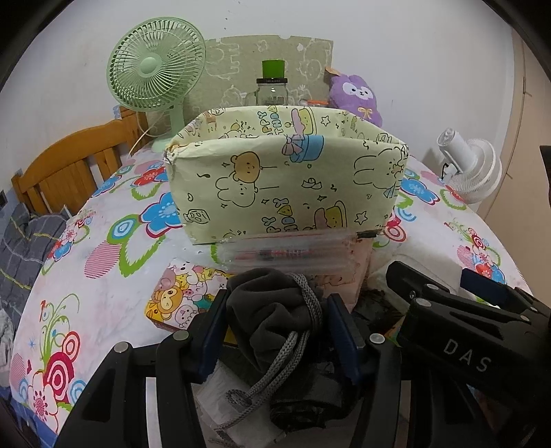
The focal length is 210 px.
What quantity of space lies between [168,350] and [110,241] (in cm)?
21.5

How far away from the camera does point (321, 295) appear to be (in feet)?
0.368

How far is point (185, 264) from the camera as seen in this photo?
142 mm

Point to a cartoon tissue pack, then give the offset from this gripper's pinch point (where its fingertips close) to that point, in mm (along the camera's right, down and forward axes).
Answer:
(179,299), offset (-63, 3, -8)

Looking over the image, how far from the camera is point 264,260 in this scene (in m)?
0.151

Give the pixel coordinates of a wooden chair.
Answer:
[72, 161]

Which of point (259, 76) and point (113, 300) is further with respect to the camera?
point (259, 76)

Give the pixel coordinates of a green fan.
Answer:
(155, 73)

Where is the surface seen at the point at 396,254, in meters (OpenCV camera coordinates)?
(0.116, 0.014, 0.184)

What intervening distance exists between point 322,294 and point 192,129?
7.37 inches

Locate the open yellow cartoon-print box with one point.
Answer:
(286, 182)

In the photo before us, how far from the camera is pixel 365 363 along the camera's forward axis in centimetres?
6.2

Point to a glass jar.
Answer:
(271,91)

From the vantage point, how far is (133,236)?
203mm

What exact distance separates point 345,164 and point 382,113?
624mm

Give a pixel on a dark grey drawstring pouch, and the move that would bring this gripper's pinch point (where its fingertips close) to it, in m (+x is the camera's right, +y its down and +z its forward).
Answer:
(271,311), offset (-0.003, -0.001, -0.033)

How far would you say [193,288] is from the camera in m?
0.130

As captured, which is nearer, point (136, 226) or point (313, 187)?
point (313, 187)

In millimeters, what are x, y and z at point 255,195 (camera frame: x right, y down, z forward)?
(-16, -33, 155)

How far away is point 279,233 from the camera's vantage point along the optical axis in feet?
0.605

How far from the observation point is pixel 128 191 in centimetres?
27.9

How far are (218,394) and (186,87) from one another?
0.474 meters

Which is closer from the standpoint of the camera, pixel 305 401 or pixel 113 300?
pixel 305 401
